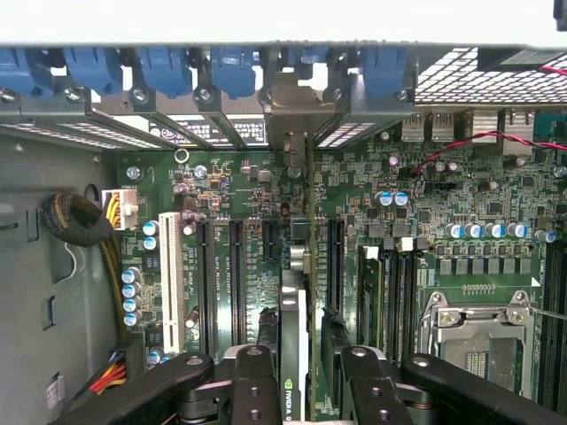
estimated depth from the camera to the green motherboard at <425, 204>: 22.1 centimetres
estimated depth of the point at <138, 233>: 21.8 centimetres
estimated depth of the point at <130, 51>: 10.1 centimetres
